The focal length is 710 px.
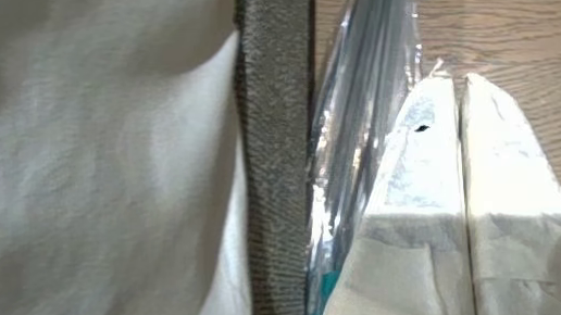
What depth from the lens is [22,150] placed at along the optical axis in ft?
0.592

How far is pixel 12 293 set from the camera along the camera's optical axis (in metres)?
0.176

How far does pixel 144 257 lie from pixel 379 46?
1.226 feet

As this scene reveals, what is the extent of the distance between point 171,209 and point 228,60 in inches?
3.28

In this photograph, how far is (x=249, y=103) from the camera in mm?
346

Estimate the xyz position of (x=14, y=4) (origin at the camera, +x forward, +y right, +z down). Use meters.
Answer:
(0.178, -0.063, -0.037)

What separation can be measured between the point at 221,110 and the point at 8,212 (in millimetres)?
135

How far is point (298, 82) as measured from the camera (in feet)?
1.457

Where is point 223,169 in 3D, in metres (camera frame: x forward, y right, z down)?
(0.302, -0.022, 0.005)

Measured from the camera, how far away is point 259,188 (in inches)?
14.63

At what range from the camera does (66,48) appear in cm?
19.9

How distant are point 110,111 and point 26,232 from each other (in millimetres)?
51

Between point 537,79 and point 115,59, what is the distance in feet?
1.500

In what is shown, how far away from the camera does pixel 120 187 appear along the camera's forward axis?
0.223 meters

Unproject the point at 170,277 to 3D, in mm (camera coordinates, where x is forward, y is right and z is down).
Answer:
(255, -37, 41)

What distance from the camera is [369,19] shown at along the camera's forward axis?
1.892 feet

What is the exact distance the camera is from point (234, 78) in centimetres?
32.2

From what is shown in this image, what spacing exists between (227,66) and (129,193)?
0.313ft
